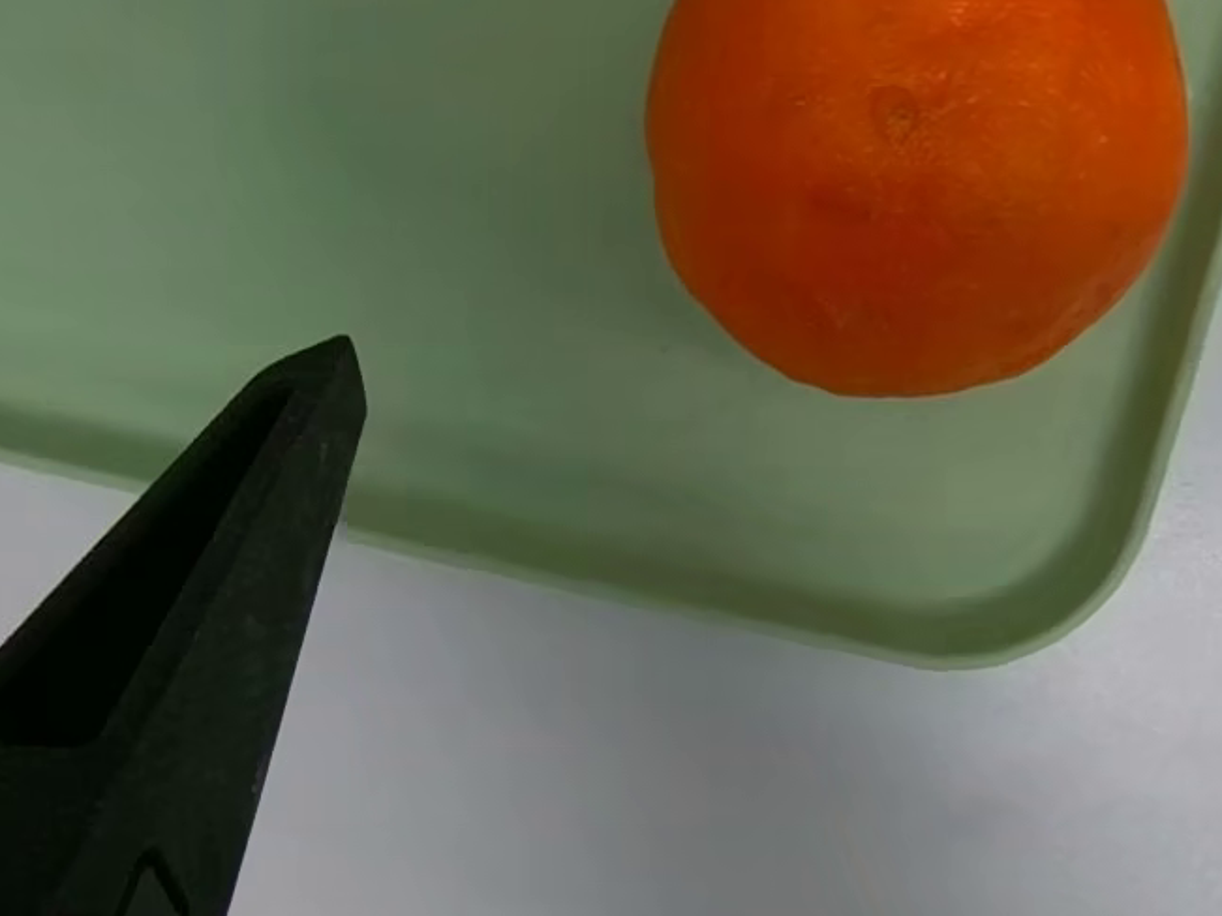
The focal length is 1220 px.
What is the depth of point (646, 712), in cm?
23.4
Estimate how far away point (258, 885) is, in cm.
24.6
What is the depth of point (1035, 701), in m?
0.23
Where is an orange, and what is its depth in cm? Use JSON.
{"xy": [916, 122], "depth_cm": 13.9}
